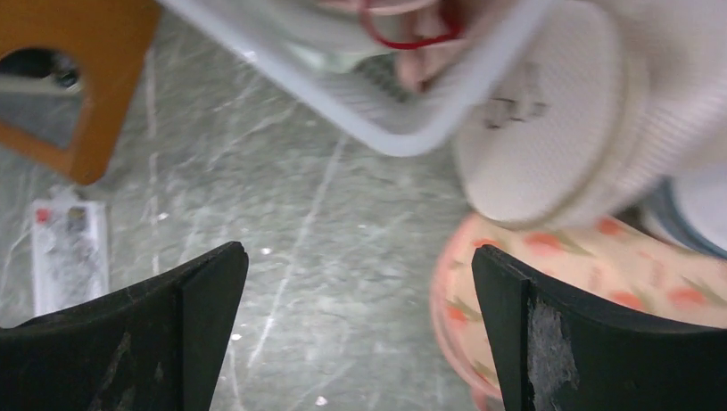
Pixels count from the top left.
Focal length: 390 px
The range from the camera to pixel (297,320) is fifteen inches.
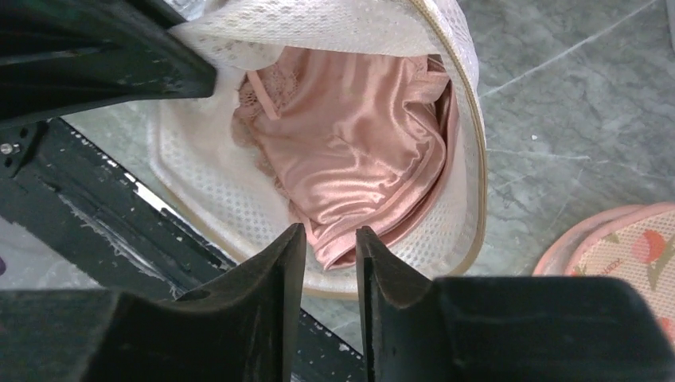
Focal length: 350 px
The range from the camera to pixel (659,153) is eleven inches.
